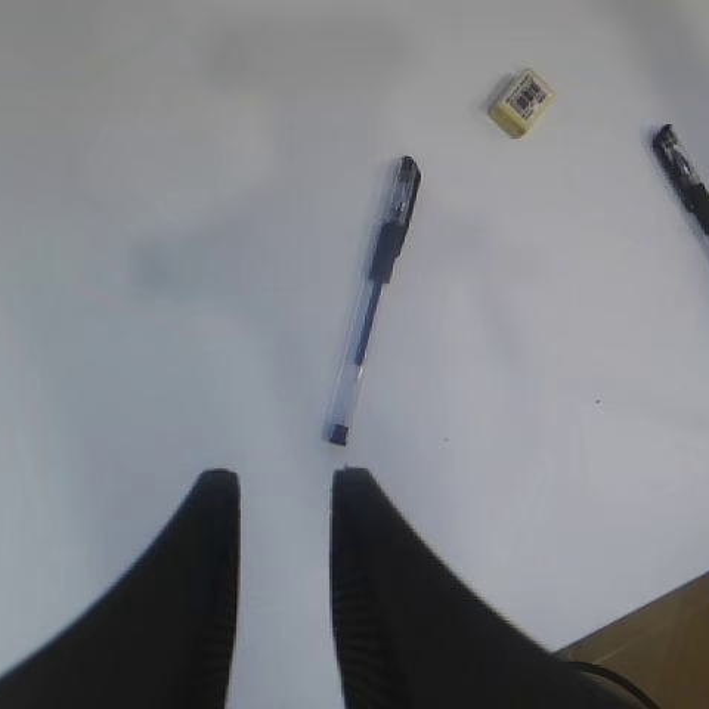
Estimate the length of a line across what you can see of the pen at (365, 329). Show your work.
Actual size ≈ 14.7 cm
Opposite edges: (334, 444), (413, 160)
Apparent size = √((413 - 334)² + (444 - 160)²) = 295 px
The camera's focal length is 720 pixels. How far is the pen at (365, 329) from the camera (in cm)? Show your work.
Distance from the camera = focal length × actual size / apparent size = 720 × 14.7 / 295 = 35.9 cm
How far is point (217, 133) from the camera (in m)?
0.346
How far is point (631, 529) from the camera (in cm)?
37.4
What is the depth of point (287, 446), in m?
0.329
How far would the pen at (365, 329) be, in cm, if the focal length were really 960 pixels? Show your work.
Distance from the camera = focal length × actual size / apparent size = 960 × 14.7 / 295 = 47.8 cm
